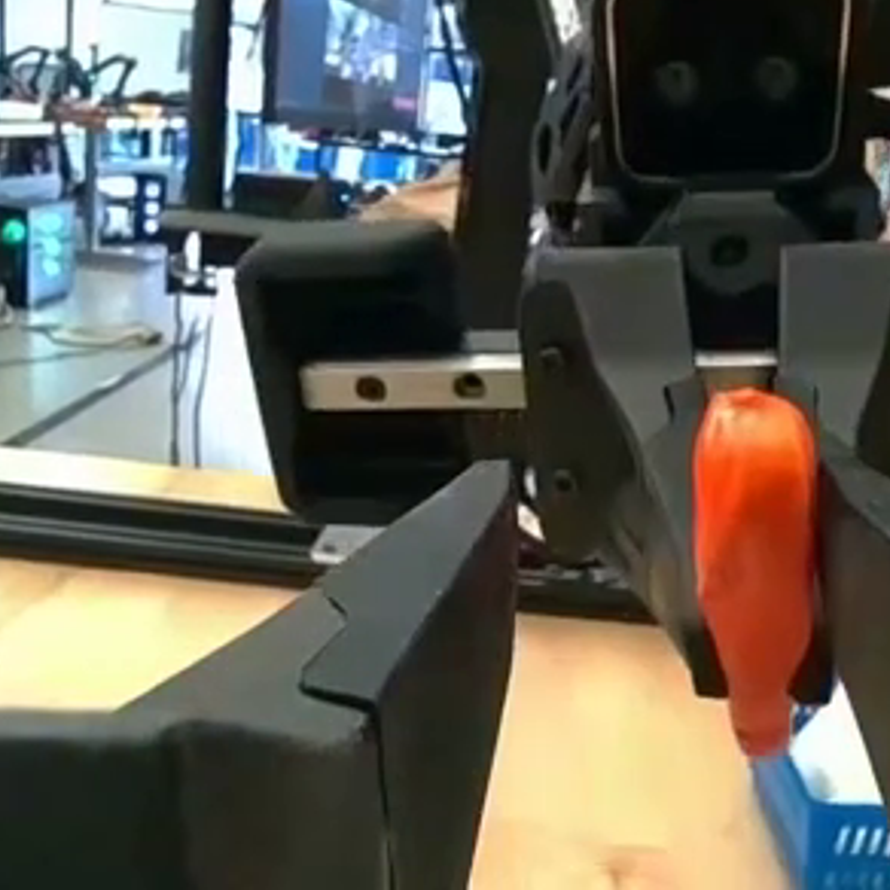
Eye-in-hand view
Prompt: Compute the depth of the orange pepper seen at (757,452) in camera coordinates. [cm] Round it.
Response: 10 cm, roughly.

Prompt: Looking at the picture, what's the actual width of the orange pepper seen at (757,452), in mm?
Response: I'd say 12 mm.

